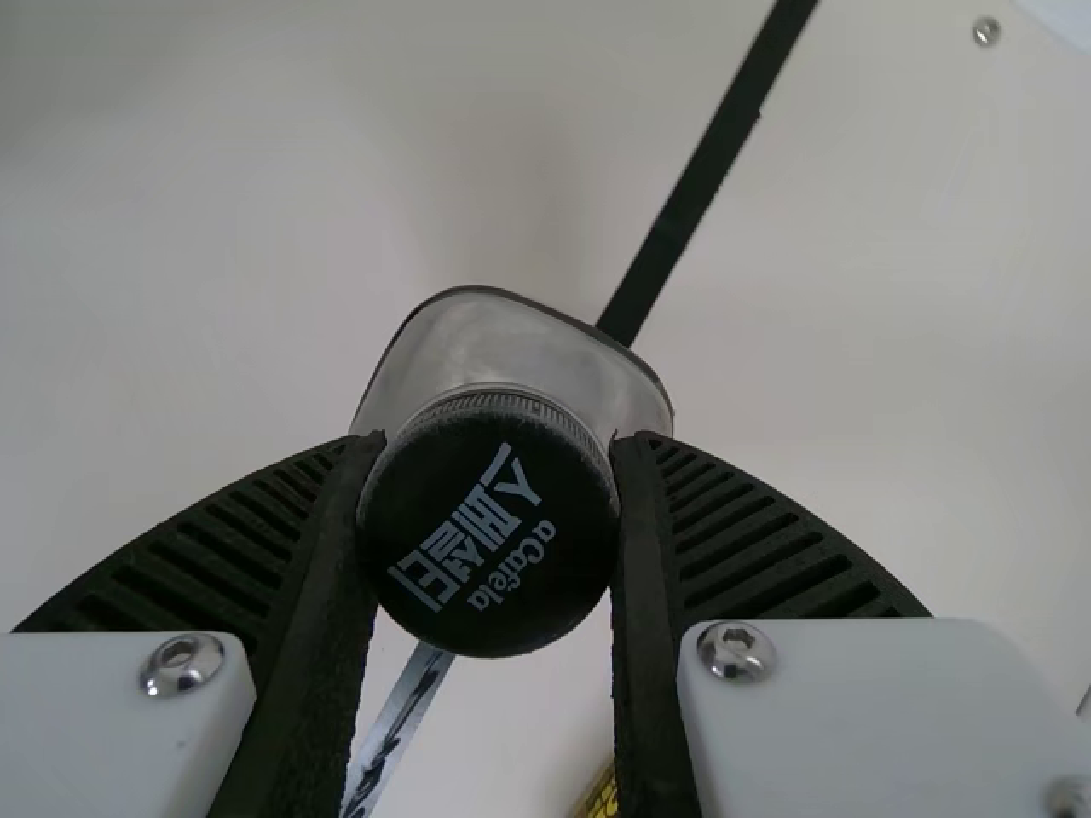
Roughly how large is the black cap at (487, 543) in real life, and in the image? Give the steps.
Physical span ≈ 4.0 cm
Edge pixels: (487, 391), (487, 655)
Apparent span = 655 - 391 = 264 px
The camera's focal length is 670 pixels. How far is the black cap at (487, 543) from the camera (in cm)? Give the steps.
Depth = focal length * physical span / apparent span = 670 * 4.0 / 264 = 10.2 cm
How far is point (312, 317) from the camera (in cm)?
29.3
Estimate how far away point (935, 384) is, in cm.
32.7
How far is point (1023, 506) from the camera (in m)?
0.336
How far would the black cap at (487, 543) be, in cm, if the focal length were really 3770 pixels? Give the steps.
Depth = focal length * physical span / apparent span = 3770 * 4.0 / 264 = 57.1 cm
